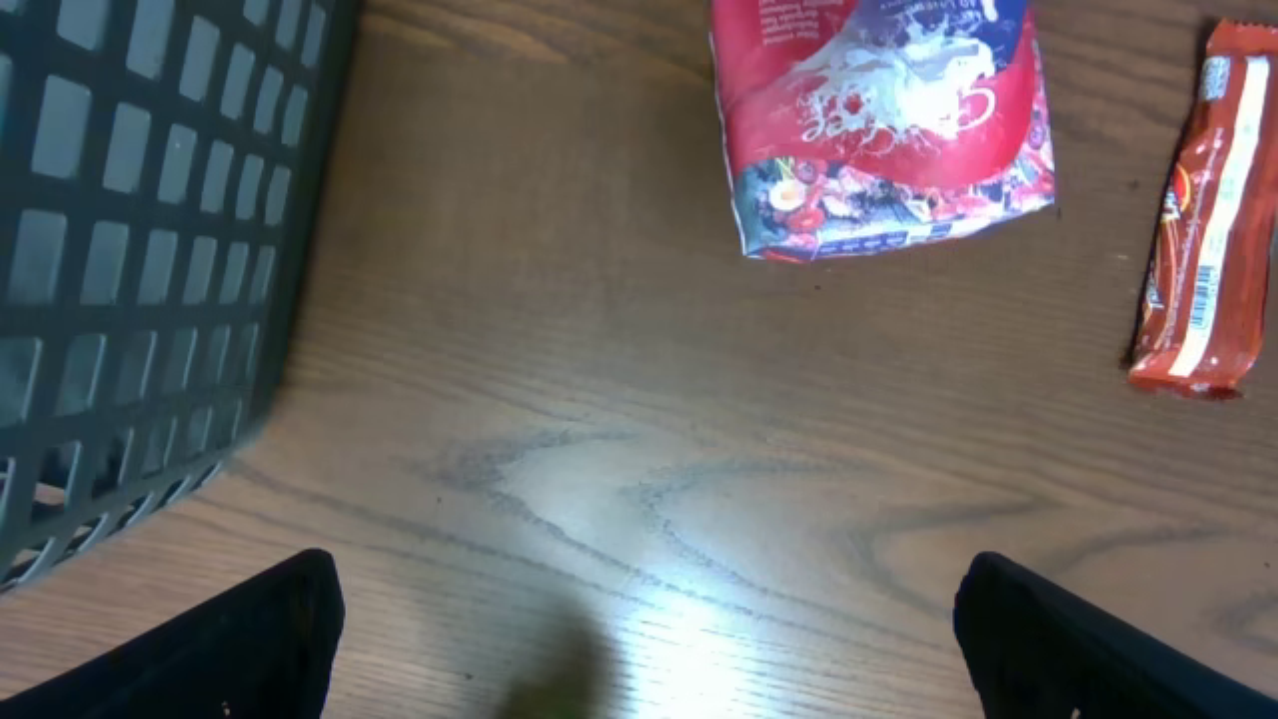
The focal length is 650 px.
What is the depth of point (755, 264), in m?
0.331
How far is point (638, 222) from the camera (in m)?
0.333
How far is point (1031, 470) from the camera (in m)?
0.329
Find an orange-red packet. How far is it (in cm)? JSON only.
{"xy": [1195, 352], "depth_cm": 31.2}
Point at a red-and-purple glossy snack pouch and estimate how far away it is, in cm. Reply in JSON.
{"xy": [885, 98], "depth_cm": 26.2}
